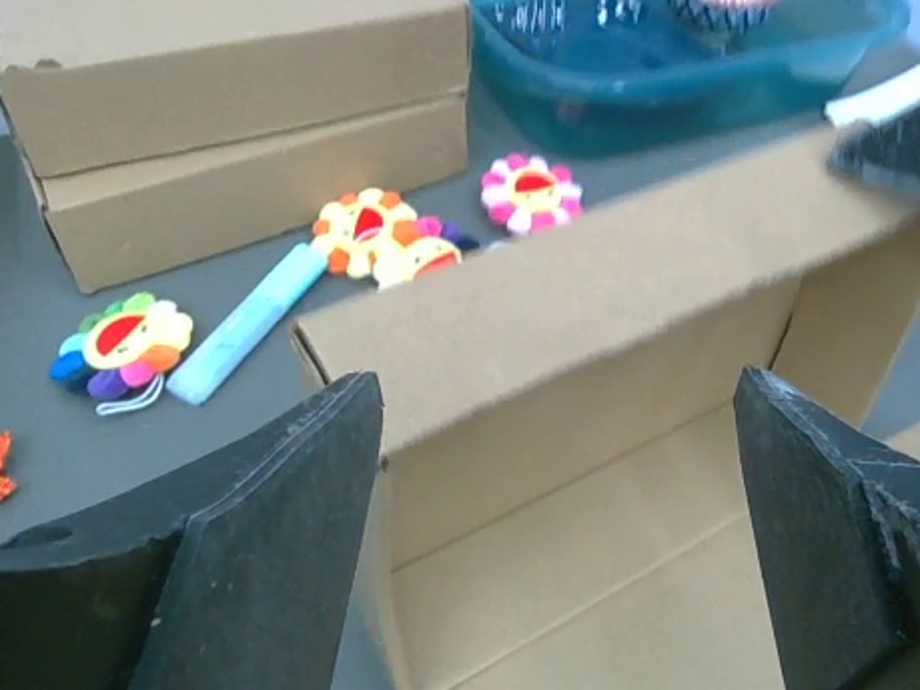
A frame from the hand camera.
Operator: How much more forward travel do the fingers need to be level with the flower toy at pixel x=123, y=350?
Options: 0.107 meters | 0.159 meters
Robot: 0.159 meters
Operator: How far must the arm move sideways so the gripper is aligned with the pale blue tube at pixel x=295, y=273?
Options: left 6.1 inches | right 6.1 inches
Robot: left 6.1 inches
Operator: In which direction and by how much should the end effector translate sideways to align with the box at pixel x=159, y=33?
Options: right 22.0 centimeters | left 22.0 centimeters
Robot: left 22.0 centimeters
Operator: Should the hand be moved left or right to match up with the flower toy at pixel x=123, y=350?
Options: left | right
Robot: left
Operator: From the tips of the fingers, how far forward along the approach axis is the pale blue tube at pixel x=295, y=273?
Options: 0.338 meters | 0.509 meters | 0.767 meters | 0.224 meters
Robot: 0.224 meters
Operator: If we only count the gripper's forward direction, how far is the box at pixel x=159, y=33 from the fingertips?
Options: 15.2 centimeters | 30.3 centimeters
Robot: 30.3 centimeters
